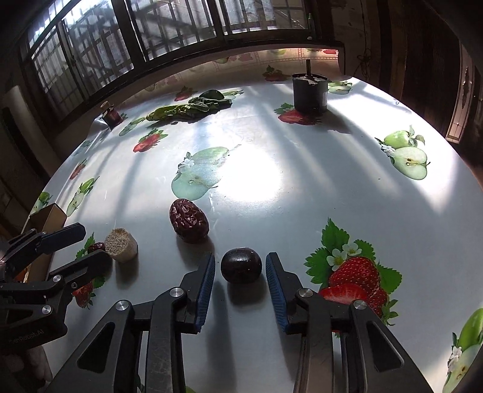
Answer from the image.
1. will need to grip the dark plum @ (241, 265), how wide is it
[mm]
about 27 millimetres
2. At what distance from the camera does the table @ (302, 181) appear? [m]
about 0.169 metres
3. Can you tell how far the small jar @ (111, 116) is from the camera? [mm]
about 471 millimetres
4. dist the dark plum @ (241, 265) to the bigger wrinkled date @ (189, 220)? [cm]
about 5.4 centimetres
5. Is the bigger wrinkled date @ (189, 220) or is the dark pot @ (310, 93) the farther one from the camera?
the dark pot
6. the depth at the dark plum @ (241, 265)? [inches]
about 4.4 inches
